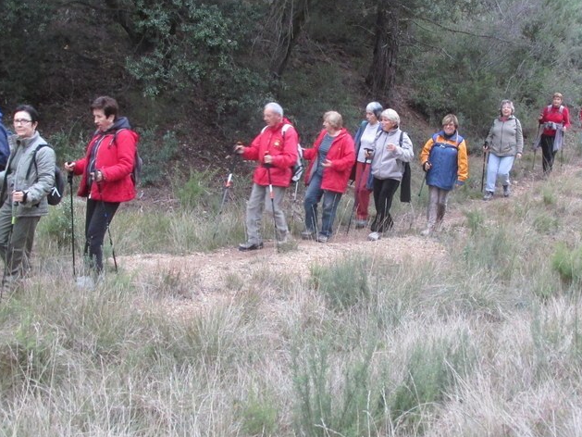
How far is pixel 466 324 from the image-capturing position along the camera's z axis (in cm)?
564

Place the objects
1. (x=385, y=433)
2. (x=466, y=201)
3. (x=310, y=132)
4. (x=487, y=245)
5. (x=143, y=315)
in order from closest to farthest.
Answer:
(x=385, y=433)
(x=143, y=315)
(x=487, y=245)
(x=466, y=201)
(x=310, y=132)

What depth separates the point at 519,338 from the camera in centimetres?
516

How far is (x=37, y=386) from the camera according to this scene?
4481mm

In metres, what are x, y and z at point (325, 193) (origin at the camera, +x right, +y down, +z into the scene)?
(0.42, -0.30, 9.45)

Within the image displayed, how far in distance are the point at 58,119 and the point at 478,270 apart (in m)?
9.74

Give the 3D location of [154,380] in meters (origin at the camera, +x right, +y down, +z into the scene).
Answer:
(-0.81, 0.96, 4.71)

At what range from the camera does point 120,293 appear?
5.75m

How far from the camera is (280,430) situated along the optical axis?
4.12 metres

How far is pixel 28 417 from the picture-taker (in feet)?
13.8

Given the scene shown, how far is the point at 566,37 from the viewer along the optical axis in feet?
63.4

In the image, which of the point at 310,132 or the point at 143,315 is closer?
the point at 143,315

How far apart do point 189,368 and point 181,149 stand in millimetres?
9943

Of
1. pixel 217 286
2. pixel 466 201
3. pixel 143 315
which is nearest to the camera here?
pixel 143 315

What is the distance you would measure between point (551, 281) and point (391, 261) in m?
1.54

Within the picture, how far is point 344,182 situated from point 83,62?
29.3 feet

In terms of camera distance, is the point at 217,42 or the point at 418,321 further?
the point at 217,42

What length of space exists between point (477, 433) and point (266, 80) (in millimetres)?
11167

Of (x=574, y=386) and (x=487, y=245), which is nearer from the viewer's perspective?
(x=574, y=386)

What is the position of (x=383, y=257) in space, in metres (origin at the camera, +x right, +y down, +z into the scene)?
(0.94, 0.40, 7.85)

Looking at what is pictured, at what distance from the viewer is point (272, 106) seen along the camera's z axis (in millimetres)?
8190

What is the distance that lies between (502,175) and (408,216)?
2.68m

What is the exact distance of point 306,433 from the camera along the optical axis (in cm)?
393
